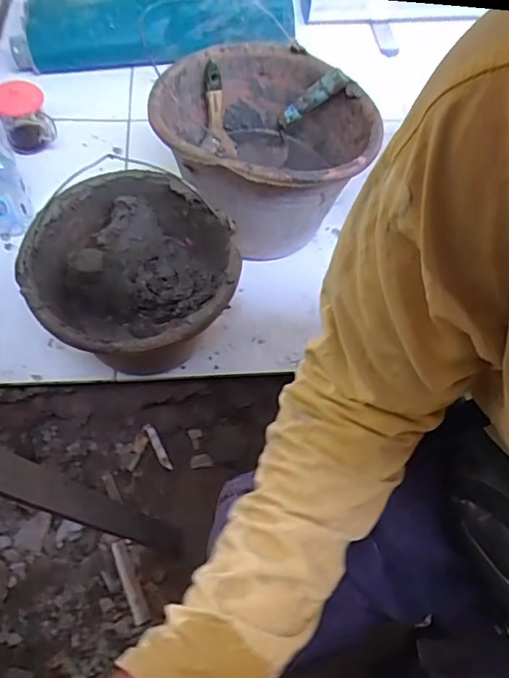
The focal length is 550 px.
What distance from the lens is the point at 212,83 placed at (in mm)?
756

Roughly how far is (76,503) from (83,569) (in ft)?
0.838

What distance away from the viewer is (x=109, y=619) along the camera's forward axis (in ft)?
2.290

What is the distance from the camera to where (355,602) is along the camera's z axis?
0.420m

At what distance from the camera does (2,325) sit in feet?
2.349

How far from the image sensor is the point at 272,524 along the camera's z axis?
0.354 m

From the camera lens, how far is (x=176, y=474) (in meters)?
0.799

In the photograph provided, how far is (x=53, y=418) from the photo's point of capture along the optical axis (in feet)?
2.643

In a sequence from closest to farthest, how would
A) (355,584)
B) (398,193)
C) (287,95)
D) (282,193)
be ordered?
(398,193) < (355,584) < (282,193) < (287,95)

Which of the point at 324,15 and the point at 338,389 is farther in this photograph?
the point at 324,15

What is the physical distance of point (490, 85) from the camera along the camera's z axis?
0.193 meters

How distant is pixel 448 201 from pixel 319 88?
56.1 cm

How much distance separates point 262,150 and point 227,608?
650mm

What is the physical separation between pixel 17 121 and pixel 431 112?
0.871 m

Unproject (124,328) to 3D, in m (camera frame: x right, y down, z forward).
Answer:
(-0.160, -0.013, 0.671)

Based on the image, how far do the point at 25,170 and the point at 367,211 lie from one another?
853 millimetres

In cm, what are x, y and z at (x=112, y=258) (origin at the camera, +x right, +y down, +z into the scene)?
(-17.3, -9.9, 66.9)

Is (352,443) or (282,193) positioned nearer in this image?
(352,443)

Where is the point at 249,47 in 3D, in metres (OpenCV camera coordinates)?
(-0.006, -0.388, 0.724)

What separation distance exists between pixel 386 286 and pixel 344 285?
0.048 metres

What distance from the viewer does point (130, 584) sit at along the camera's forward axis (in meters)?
0.725

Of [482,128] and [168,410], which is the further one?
[168,410]

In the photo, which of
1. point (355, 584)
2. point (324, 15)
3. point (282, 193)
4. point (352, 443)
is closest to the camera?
point (352, 443)
